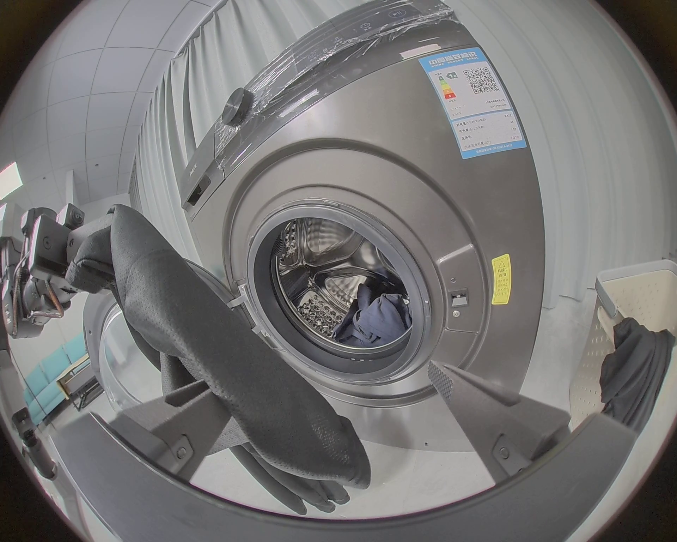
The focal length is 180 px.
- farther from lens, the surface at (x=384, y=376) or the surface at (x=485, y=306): The surface at (x=384, y=376).
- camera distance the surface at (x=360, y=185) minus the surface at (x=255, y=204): -8 cm.
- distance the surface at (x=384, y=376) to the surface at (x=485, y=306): 19 cm.
